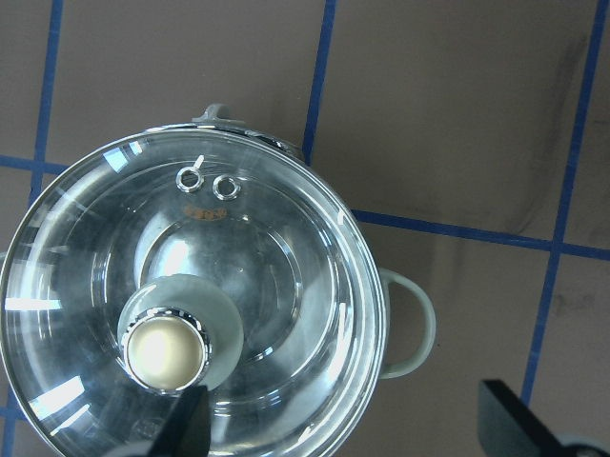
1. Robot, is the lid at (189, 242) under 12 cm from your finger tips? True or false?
False
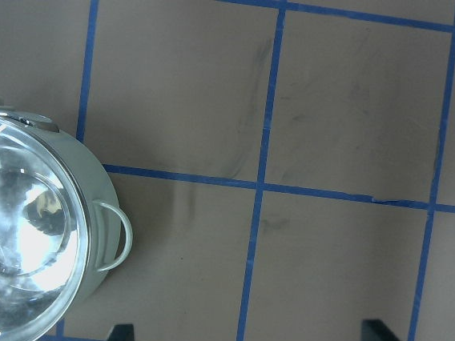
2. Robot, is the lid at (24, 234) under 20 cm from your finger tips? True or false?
False
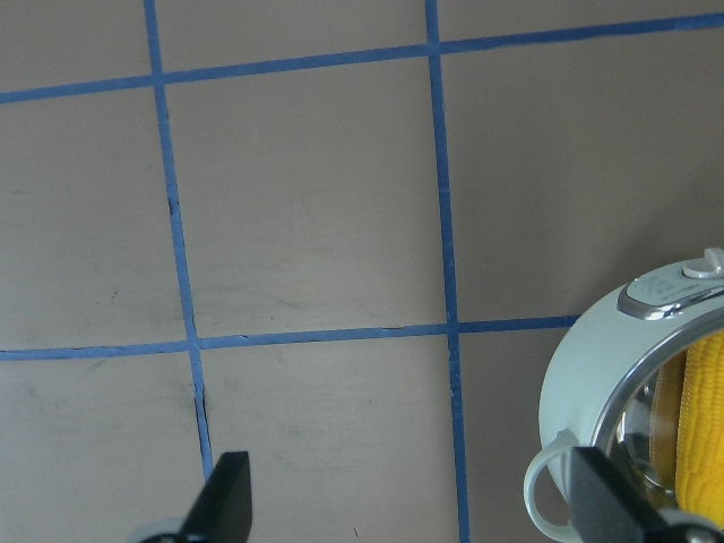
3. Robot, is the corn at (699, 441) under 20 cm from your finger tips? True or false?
False
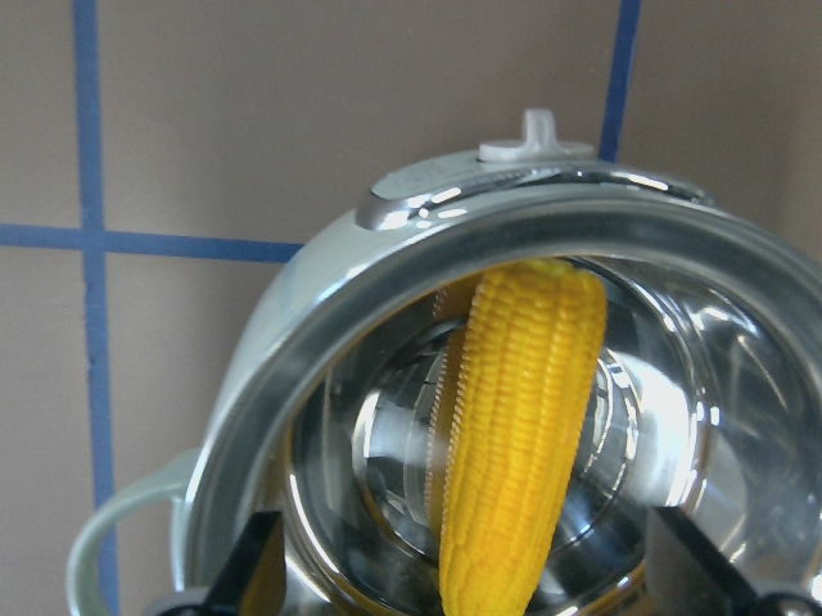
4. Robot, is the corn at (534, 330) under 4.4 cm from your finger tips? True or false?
False
